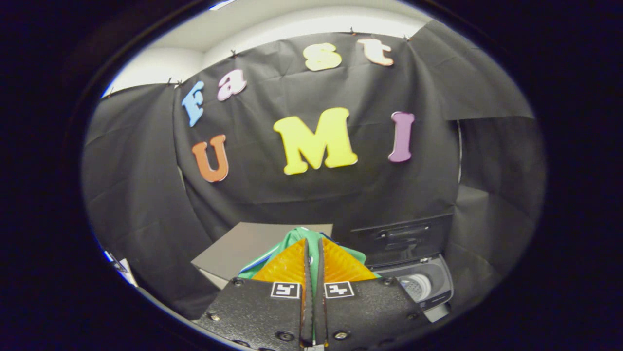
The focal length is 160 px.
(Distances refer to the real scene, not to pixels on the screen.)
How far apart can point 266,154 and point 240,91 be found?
46.1 cm

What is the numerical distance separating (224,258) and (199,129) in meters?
0.909

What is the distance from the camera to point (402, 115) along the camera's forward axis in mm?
641

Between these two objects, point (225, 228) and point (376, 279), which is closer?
point (376, 279)

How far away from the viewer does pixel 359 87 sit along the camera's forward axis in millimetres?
618

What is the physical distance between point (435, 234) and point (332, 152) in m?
0.589

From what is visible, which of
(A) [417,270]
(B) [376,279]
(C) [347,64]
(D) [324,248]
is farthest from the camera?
(C) [347,64]

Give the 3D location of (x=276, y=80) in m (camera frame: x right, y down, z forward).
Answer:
(-0.203, -0.579, 0.640)

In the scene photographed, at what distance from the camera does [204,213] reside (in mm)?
900

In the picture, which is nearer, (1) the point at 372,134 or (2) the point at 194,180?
(1) the point at 372,134

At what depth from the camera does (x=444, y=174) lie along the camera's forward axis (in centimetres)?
63.9

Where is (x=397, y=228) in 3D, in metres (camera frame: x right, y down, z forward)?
(0.248, 0.178, 0.408)

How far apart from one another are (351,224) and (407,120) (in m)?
0.738

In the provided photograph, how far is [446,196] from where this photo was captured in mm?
646

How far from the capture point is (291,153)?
0.735m

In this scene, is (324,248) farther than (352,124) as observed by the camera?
No

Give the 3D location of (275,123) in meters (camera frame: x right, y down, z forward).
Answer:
(-0.197, -0.304, 0.701)

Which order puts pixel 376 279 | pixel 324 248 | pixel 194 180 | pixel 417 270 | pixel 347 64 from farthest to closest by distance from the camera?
pixel 194 180, pixel 347 64, pixel 417 270, pixel 324 248, pixel 376 279

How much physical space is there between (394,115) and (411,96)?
0.182m

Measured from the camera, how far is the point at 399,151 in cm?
70.6

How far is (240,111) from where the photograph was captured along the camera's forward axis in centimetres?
70.6

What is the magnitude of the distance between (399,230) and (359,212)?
1.446ft

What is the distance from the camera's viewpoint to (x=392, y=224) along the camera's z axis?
0.414 metres
